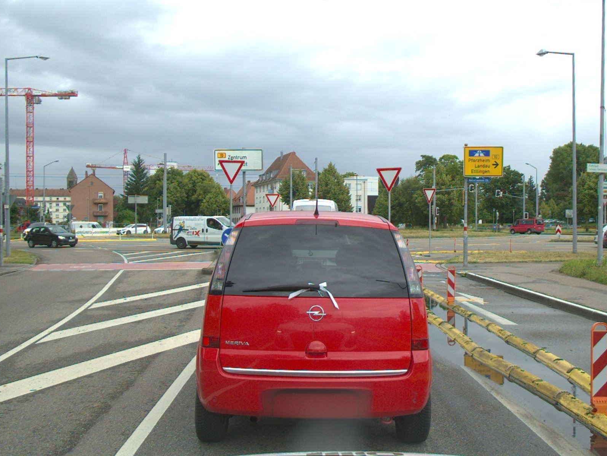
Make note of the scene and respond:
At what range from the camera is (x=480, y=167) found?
914 inches

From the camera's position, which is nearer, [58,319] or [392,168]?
[58,319]

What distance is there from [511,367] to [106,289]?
11.5m

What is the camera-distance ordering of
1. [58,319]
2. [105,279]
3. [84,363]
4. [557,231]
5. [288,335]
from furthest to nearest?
[557,231], [105,279], [58,319], [84,363], [288,335]

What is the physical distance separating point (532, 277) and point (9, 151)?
2623cm

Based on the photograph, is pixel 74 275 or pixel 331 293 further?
pixel 74 275

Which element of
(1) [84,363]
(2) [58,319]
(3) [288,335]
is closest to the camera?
(3) [288,335]

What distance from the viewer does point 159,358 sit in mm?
7118

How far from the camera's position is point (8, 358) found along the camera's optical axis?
7376mm

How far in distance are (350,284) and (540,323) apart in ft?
23.8

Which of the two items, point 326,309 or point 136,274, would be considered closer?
point 326,309

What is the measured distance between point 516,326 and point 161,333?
5.52 m

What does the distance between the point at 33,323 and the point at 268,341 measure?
7564mm

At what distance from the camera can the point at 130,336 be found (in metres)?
8.62

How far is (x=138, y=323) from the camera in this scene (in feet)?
32.0

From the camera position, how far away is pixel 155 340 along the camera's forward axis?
8328mm

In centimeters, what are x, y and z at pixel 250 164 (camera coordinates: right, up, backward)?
(-201, 227, -2320)

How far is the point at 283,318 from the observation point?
12.8 feet

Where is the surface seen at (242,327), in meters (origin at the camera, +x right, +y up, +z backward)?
(-0.39, -0.61, -3.94)

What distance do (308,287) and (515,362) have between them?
149 inches

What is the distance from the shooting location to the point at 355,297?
3931mm

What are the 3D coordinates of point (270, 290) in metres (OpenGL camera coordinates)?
(-0.21, -0.38, -3.92)

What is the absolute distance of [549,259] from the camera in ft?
86.0
